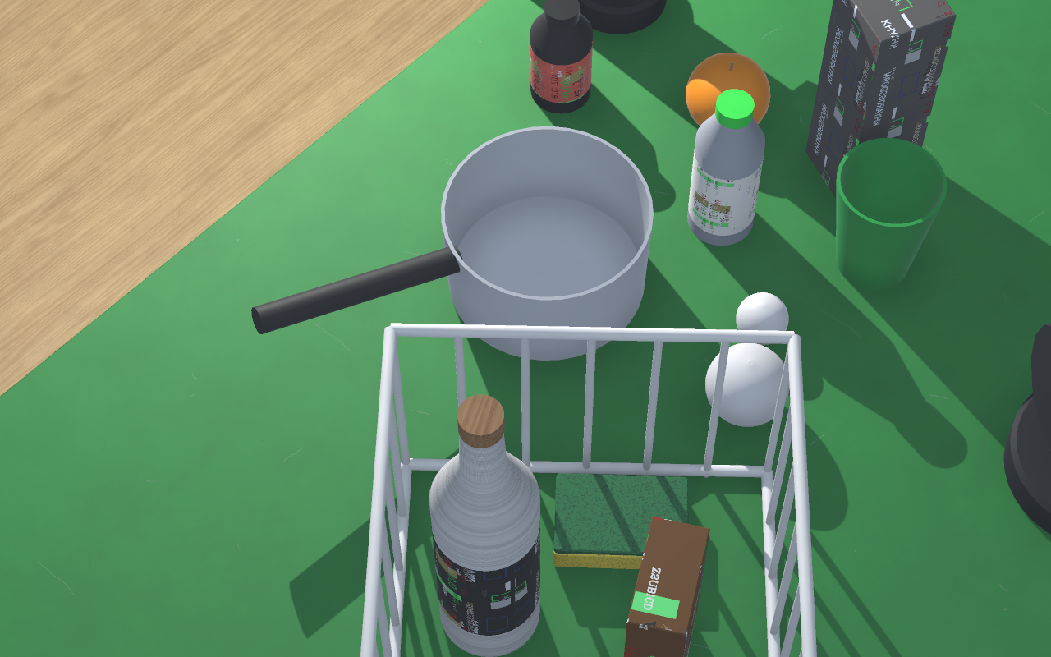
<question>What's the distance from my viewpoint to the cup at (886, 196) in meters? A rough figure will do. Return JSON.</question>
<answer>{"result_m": 1.7}</answer>
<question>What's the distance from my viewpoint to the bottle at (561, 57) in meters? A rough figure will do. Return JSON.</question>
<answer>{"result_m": 1.8}</answer>
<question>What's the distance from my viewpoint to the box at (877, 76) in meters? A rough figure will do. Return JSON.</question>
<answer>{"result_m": 1.6}</answer>
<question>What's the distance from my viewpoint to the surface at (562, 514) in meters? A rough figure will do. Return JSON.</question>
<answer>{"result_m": 1.6}</answer>
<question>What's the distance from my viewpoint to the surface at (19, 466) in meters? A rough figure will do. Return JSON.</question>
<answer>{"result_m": 1.6}</answer>
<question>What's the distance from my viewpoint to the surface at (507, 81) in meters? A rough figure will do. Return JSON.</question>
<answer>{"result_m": 1.8}</answer>
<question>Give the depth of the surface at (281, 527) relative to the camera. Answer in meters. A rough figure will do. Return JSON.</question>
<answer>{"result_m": 1.6}</answer>
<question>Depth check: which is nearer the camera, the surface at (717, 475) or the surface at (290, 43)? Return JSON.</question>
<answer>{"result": "surface at (717, 475)"}</answer>
